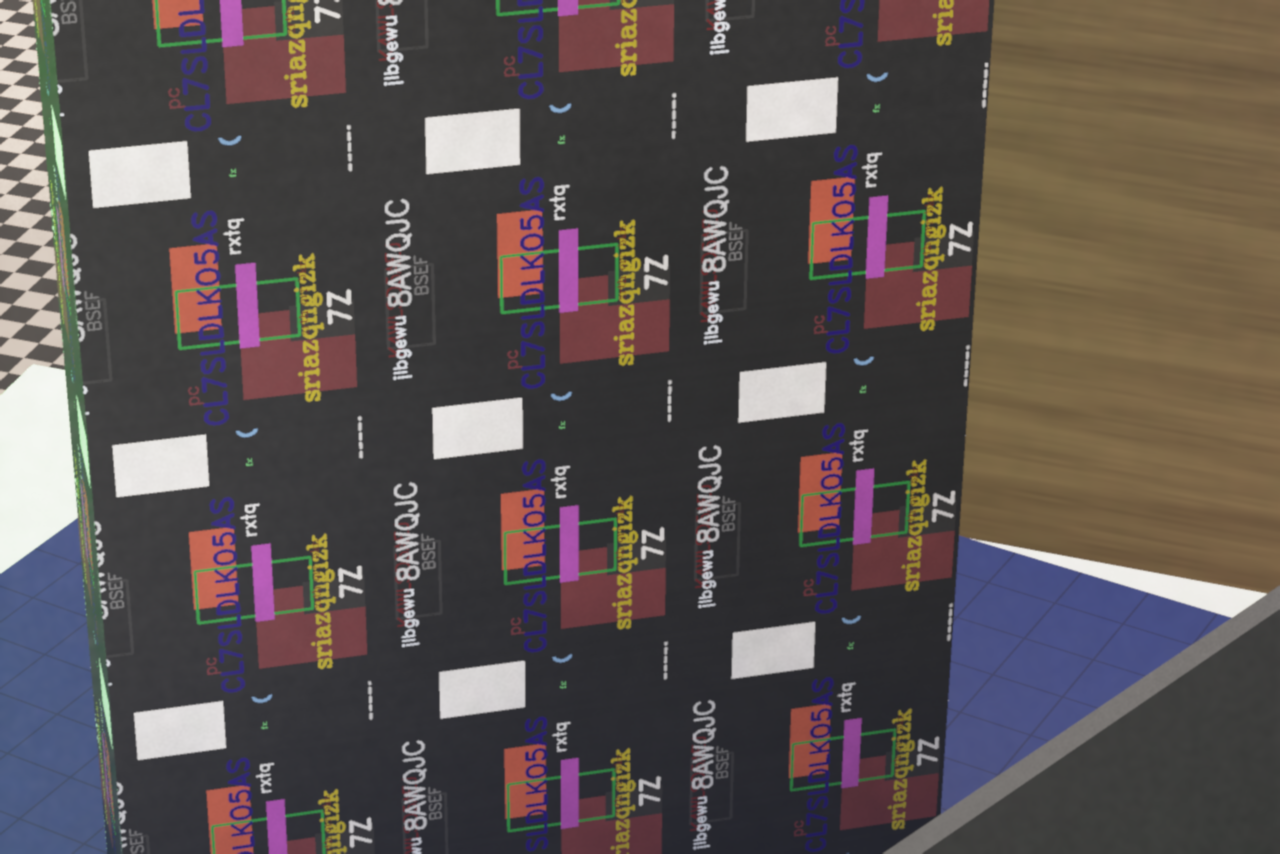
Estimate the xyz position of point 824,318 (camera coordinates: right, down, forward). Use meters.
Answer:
(0.041, -0.024, 0.759)

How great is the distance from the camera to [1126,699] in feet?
2.152

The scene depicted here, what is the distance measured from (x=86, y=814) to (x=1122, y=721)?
35.0 cm

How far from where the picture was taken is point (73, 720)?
940mm

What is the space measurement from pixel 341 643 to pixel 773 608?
4.02 inches

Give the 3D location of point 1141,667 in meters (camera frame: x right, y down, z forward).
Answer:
(0.142, 0.068, 0.967)

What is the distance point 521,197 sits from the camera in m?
0.725

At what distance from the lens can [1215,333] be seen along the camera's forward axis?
1.261 metres

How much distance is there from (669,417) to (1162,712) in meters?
0.149

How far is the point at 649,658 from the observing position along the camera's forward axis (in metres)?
0.793

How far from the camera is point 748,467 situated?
77.4 centimetres

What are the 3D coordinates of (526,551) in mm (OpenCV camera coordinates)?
(-26, 28, 770)

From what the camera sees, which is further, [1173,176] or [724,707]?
[1173,176]

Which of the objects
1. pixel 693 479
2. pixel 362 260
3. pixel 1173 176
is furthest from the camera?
pixel 1173 176

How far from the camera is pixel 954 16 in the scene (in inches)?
28.70

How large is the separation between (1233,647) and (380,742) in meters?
0.212

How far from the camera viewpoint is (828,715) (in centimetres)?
81.5

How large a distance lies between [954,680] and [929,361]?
8.23 inches

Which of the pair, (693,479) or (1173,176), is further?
(1173,176)

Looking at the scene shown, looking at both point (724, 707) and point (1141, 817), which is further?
point (724, 707)

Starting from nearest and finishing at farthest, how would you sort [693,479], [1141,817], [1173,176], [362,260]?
[1141,817], [362,260], [693,479], [1173,176]

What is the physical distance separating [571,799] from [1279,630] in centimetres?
19.5

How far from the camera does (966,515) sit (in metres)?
1.335
